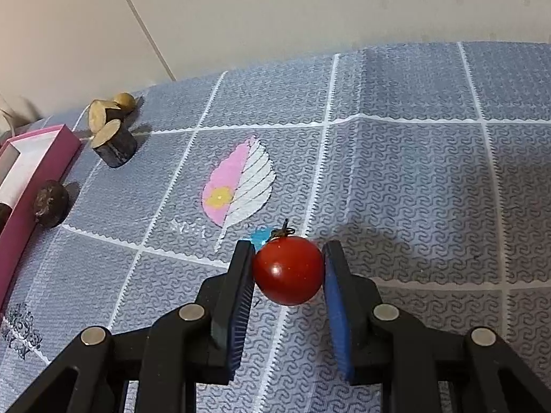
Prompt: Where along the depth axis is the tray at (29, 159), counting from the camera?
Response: About 33.7 cm from the camera.

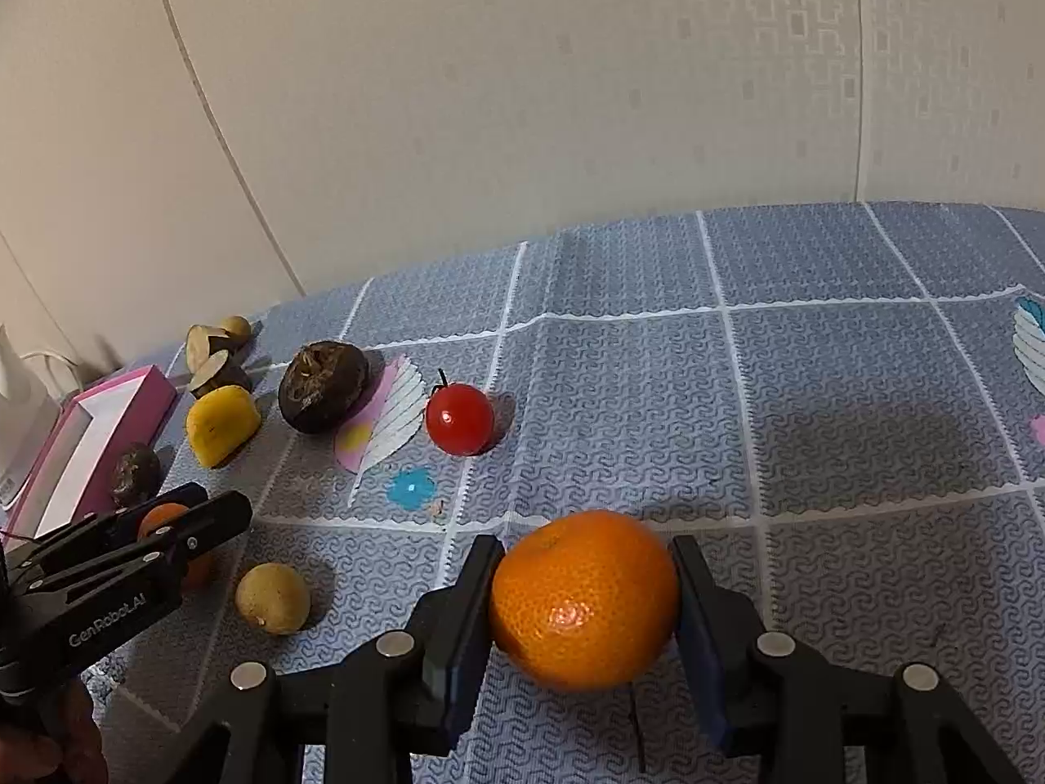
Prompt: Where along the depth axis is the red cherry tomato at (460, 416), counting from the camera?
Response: About 17.9 cm from the camera.

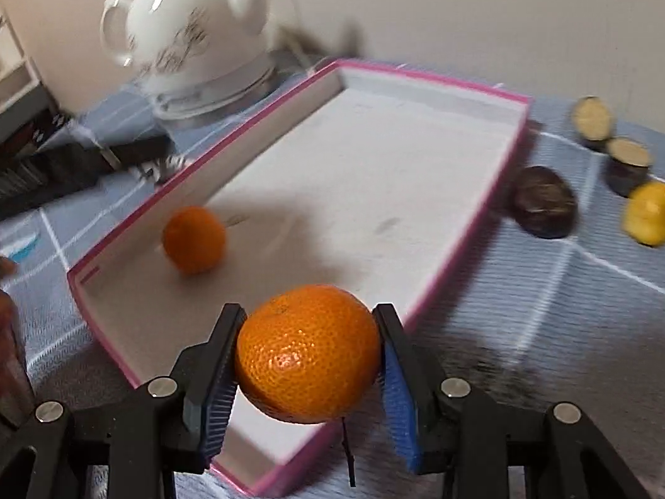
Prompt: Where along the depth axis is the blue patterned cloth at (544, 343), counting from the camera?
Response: About 15.2 cm from the camera.

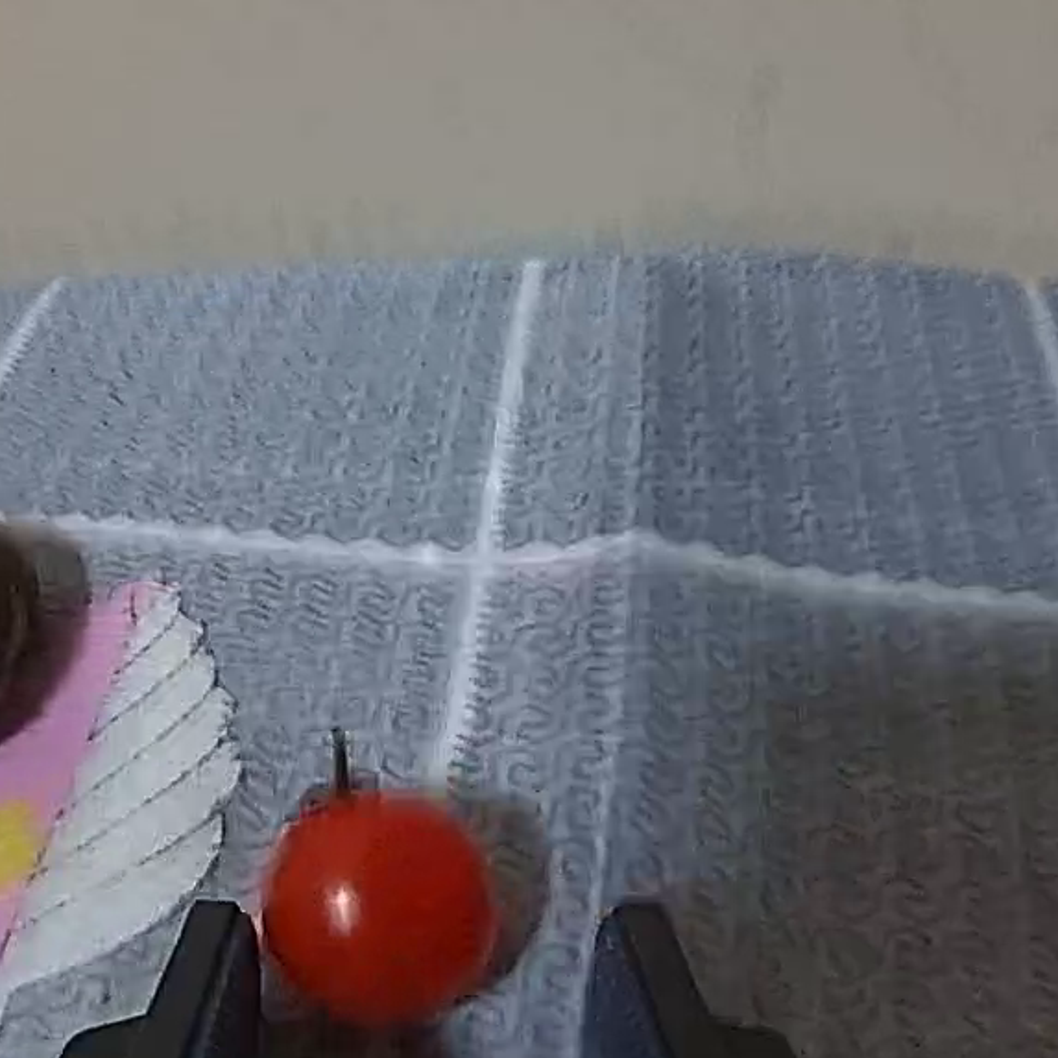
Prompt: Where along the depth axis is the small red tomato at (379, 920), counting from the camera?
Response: About 11.5 cm from the camera.

